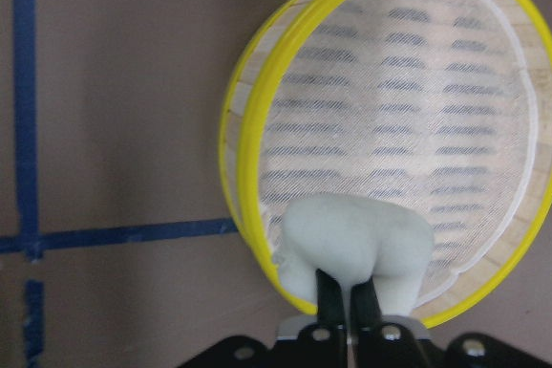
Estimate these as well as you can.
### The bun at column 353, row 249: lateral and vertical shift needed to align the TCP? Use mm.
Right: 3mm and up: 24mm.

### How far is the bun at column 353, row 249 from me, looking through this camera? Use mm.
144mm.

